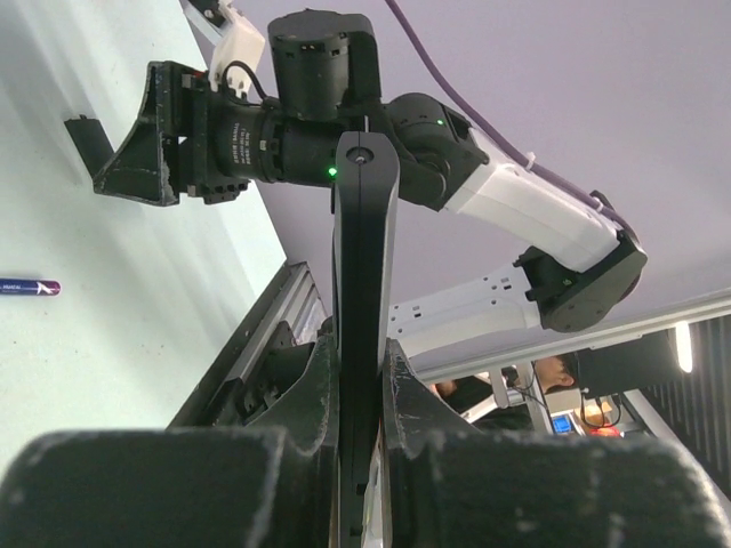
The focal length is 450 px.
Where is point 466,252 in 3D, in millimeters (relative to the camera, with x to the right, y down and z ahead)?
(179, -46, 822)

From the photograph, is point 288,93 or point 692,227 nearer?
point 288,93

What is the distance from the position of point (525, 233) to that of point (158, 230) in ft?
1.159

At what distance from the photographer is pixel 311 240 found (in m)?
0.841

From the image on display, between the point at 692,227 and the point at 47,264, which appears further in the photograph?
the point at 692,227

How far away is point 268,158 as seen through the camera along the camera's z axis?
33.3cm

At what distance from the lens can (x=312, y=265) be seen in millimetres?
863

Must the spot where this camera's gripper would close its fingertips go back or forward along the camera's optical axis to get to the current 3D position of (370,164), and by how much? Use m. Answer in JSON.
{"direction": "back", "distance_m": 0.059}

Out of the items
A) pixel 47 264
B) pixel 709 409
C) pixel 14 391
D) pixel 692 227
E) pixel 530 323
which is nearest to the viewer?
pixel 14 391

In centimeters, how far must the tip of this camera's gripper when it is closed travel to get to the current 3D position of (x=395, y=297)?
72.8

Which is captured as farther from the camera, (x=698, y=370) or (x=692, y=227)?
(x=698, y=370)

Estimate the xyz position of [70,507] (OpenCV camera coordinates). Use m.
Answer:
(-0.021, 0.016, 0.032)

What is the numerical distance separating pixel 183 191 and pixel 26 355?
15.3cm

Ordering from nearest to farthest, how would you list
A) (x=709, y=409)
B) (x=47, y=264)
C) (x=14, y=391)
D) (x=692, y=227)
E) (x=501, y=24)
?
1. (x=14, y=391)
2. (x=47, y=264)
3. (x=501, y=24)
4. (x=692, y=227)
5. (x=709, y=409)

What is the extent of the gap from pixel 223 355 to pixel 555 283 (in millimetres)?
366

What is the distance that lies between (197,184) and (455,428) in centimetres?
31.8

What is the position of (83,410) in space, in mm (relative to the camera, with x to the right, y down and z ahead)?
(-196, 91, 303)

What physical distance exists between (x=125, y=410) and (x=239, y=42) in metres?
0.292

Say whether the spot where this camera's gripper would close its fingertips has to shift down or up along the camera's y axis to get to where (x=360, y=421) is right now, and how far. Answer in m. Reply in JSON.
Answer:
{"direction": "down", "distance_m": 0.018}

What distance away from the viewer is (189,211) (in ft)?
1.650

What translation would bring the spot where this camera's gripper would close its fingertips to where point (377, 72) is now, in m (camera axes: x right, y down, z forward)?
(0.007, -0.153, 0.144)

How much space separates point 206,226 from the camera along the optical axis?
53.1 centimetres

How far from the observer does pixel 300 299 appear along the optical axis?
0.766 metres

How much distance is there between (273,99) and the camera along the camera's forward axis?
332 mm

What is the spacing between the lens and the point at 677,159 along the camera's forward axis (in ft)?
2.352

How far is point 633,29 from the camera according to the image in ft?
2.103
